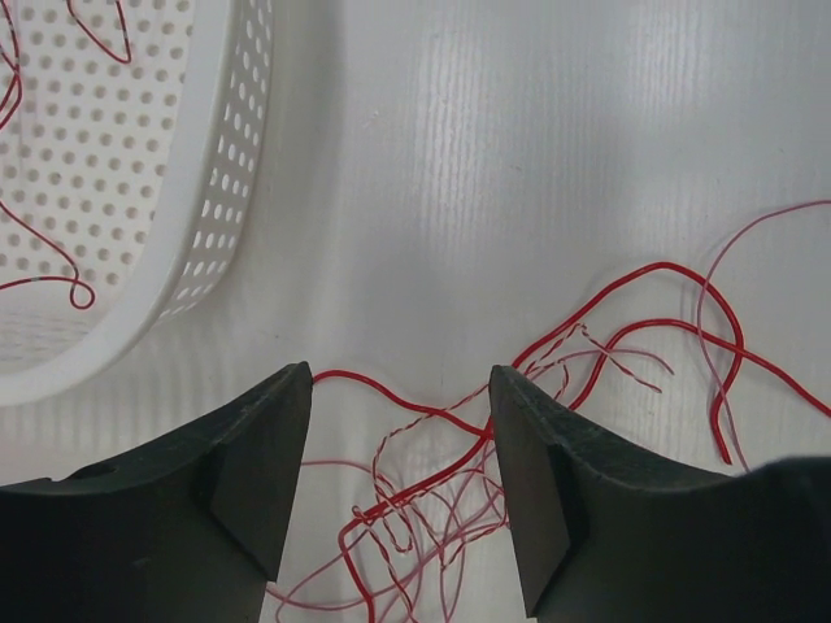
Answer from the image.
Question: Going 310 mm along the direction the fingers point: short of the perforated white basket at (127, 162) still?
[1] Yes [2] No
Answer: 2

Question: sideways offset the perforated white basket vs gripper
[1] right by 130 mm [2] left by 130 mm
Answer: 2

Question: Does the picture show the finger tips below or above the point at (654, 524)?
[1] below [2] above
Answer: 2

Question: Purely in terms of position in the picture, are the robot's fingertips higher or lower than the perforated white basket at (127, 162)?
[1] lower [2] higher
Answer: 1

